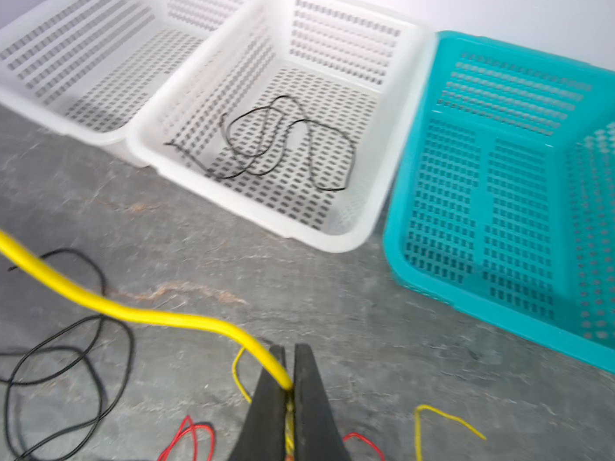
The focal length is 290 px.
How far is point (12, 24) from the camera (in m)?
0.39
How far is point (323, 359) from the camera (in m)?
0.30
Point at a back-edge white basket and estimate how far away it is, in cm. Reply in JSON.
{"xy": [321, 48], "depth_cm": 47.7}
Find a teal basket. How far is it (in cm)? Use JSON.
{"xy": [543, 230], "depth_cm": 37.5}
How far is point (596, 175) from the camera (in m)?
0.36
